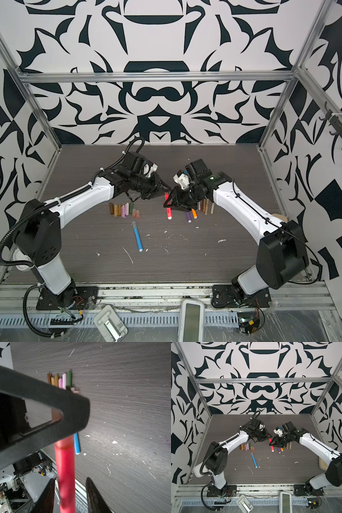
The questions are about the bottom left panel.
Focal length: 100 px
How far does the pink-red marker pen @ (x=66, y=472) sit from the gripper fingertips, in m?
Answer:
0.027 meters.
